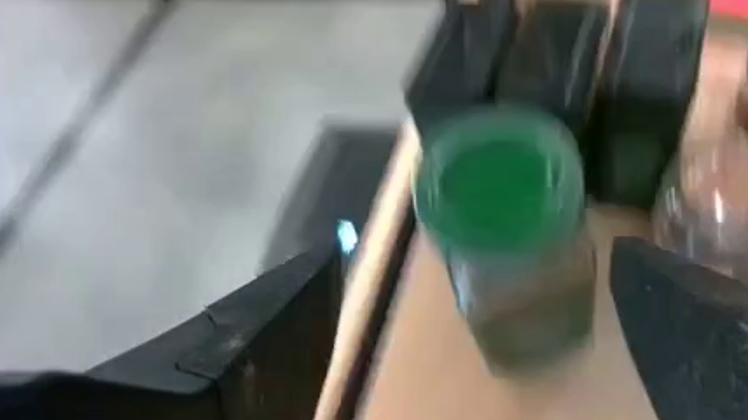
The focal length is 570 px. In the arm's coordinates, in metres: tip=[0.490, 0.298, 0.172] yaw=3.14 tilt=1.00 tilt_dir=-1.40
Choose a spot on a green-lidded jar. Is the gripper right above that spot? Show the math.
Green-lidded jar: at (504, 238)
Going straight down, the gripper lands at: (545, 407)
Error right in the picture: about 0.003 m
Error up in the picture: about 0.014 m
Picture right, in the arm's axes = (cos(yaw), sin(yaw)) = (cos(3.14), sin(3.14)) = (-1.000, 0.002)
Picture up, in the arm's axes = (-sin(yaw), cos(yaw)) = (-0.002, -1.000)
Move = error right * picture right + error up * picture up = 0.003 * (-1.000, 0.002) + 0.014 * (-0.002, -1.000) = (-0.003, -0.014) m
Target = tip + move = (0.490, 0.298) + (-0.003, -0.014) = (0.487, 0.284) m
Length of the move = sqrt((-0.003)^2 + (-0.014)^2) = 0.014 m
Lined up (within 0.02 m)? 0.014 < 0.02, so yes
